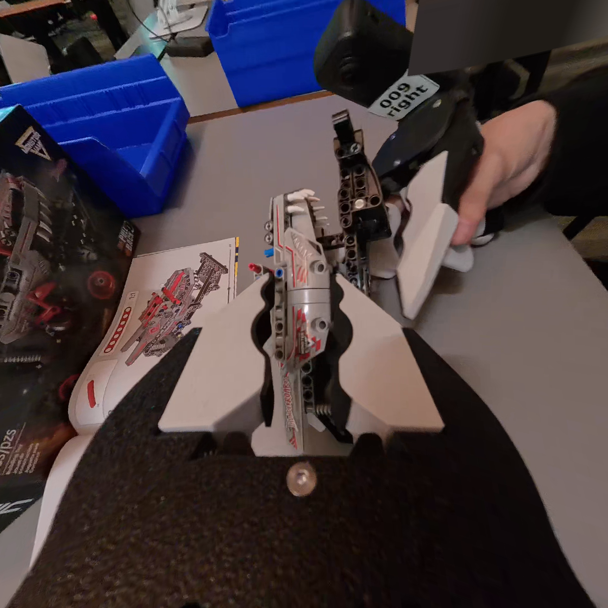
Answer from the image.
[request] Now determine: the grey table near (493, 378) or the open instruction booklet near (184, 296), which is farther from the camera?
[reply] the open instruction booklet
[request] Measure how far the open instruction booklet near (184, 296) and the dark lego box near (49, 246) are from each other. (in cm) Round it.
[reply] roughly 11cm
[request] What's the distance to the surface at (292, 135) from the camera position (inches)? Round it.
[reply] roughly 15in
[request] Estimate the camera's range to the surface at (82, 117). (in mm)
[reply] roughly 403mm
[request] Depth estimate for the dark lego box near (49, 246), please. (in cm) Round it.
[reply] roughly 21cm
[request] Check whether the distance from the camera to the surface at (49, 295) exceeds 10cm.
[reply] yep
